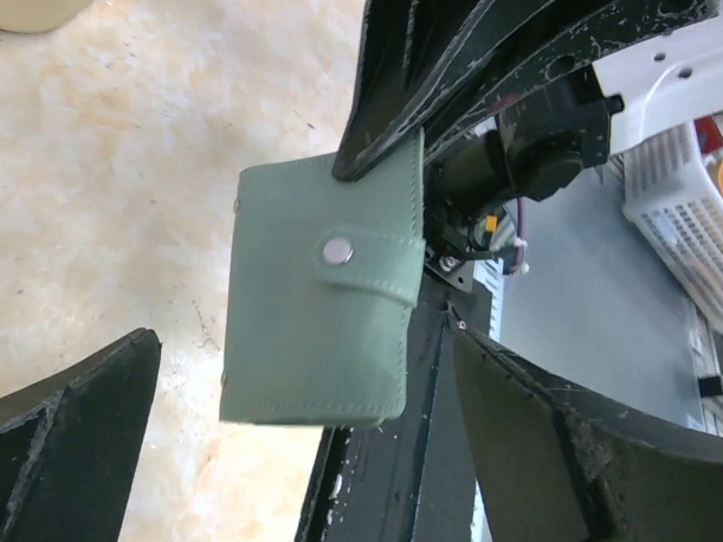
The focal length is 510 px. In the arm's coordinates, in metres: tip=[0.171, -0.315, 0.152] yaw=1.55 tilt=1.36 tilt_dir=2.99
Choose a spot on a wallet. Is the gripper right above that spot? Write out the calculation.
Wallet: at (328, 243)
Spot straight below the gripper: (248, 371)
Error right in the picture ≈ 0.010 m
Error up in the picture ≈ 0.037 m
Picture right, in the arm's axes = (cos(yaw), sin(yaw)) = (cos(1.55), sin(1.55)) = (0.021, 1.000)
Picture up, in the arm's axes = (-sin(yaw), cos(yaw)) = (-1.000, 0.021)
Move = error right × picture right + error up × picture up = 0.010 × (0.021, 1.000) + 0.037 × (-1.000, 0.021) = (-0.037, 0.011) m
Target = tip + move = (0.171, -0.315) + (-0.037, 0.011) = (0.134, -0.304) m
Length of the move = √((-0.037)² + 0.011²) = 0.039 m
Lined up (within 0.02 m)? 0.039 ≥ 0.02, so no
